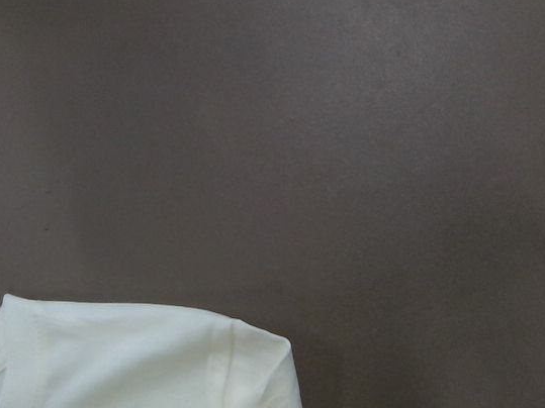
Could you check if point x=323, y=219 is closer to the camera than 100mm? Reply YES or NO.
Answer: NO.
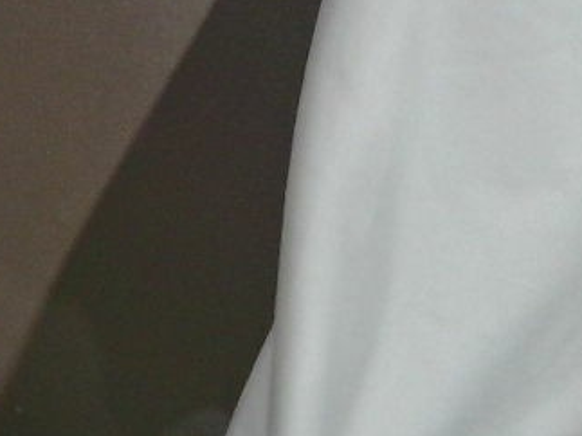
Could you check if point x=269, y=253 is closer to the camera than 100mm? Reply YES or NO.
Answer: NO.
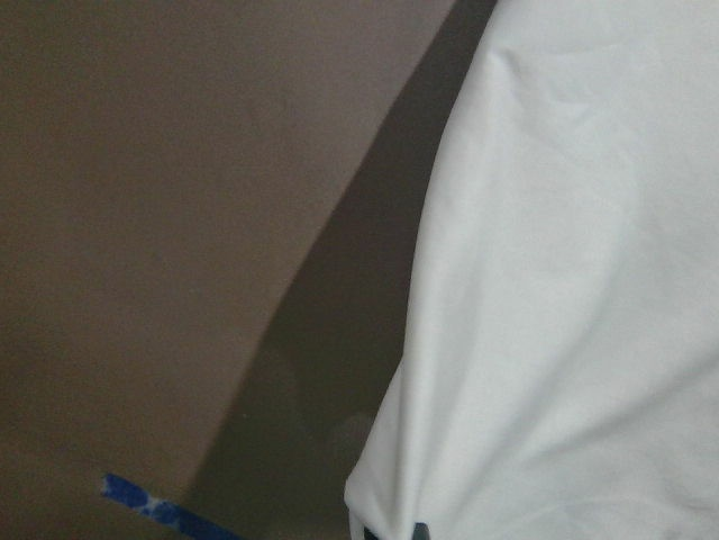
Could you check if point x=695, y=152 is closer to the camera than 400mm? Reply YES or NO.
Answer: YES.
